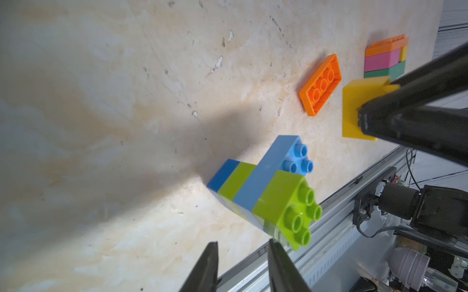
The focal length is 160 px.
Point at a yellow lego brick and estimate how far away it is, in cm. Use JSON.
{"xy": [361, 90], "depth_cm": 9.1}
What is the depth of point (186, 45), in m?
0.112
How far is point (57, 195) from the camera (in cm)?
9.1
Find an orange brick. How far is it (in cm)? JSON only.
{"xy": [316, 92], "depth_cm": 18.5}
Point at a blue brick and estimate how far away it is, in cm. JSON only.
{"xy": [229, 165], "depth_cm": 14.0}
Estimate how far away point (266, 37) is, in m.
0.145
